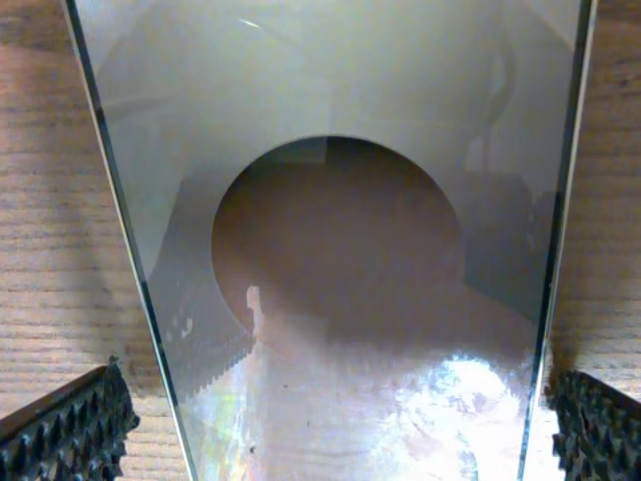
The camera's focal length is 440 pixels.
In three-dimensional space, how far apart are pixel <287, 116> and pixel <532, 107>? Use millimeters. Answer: 39
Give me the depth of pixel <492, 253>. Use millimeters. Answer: 77
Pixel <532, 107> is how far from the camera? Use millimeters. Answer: 67
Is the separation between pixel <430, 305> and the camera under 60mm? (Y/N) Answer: N
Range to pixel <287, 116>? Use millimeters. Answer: 72
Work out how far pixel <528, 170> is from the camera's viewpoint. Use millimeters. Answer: 71
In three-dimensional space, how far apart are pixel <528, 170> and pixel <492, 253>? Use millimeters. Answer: 16
